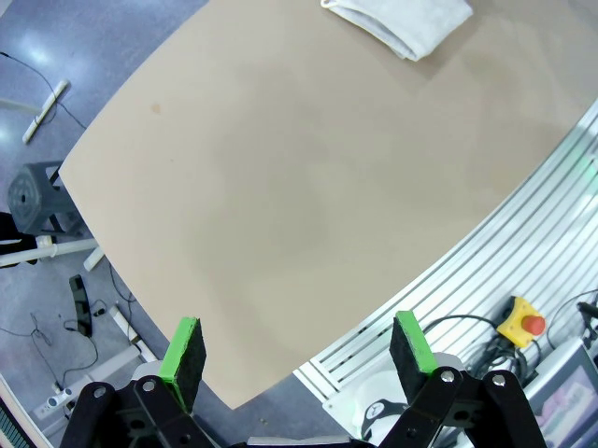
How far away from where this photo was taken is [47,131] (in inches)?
63.08

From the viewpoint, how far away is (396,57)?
47.1 centimetres

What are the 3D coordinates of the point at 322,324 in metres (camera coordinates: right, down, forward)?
(0.038, 0.147, 0.518)

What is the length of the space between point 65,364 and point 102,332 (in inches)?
20.03

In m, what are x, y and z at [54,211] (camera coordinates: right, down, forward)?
(-1.101, -0.086, 1.257)

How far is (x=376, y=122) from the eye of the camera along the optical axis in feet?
1.590

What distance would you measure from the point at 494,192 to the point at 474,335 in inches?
12.63

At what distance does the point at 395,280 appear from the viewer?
19.54 inches

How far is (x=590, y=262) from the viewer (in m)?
0.562

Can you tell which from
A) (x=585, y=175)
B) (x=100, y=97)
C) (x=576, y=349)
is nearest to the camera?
(x=576, y=349)

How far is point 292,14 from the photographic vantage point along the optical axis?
49.0 cm

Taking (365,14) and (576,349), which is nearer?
(365,14)

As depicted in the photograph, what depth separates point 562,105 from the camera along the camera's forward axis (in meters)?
0.430

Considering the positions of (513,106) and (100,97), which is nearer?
(513,106)

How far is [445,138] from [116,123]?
0.572 meters

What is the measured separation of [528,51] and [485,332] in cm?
55.3

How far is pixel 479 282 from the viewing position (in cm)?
60.8
